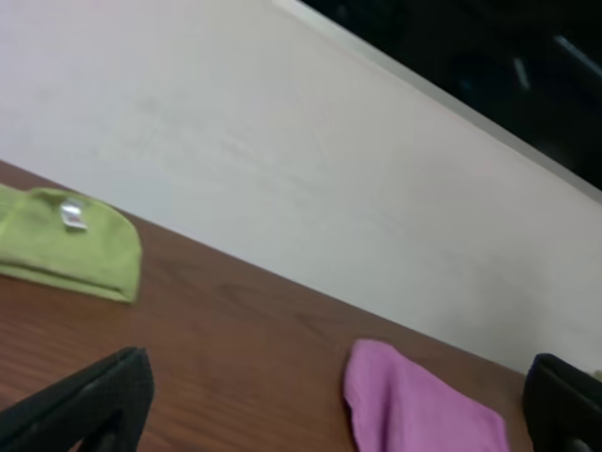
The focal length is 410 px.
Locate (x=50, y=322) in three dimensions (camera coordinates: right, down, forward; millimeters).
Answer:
(-215, 83, 369)

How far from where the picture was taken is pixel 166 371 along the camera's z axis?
37.8cm

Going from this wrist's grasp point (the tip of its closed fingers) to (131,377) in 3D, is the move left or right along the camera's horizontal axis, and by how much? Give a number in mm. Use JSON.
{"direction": "left", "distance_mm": 44}

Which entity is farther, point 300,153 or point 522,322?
point 522,322

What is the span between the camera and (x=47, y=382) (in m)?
0.32

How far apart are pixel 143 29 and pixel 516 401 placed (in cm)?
80.6

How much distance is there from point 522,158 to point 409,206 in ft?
0.69

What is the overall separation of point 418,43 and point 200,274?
0.46m

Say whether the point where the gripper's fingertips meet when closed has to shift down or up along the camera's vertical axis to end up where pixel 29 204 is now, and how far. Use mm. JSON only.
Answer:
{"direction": "up", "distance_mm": 55}

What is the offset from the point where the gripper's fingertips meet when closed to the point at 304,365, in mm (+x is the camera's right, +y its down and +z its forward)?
(-3, 129, 381)

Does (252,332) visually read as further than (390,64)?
No

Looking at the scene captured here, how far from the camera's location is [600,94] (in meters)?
0.64

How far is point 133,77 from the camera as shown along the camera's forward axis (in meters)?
0.59

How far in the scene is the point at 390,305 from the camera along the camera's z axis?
0.74 metres

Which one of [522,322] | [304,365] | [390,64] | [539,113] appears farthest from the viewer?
[522,322]

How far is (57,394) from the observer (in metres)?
0.07

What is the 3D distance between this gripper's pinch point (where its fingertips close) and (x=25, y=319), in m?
0.36

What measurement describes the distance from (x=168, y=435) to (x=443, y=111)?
1.848 ft

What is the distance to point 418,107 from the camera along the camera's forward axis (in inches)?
24.55

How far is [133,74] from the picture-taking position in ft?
1.92

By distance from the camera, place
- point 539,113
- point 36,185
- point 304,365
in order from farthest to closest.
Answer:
point 539,113, point 36,185, point 304,365

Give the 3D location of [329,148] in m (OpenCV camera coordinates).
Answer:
(0.046, -0.121, 0.638)

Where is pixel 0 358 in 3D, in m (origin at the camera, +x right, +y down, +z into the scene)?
(-0.221, 0.098, 0.319)

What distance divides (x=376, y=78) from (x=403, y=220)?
0.24 meters

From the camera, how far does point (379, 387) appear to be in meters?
0.48

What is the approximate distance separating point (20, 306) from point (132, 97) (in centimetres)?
33.8
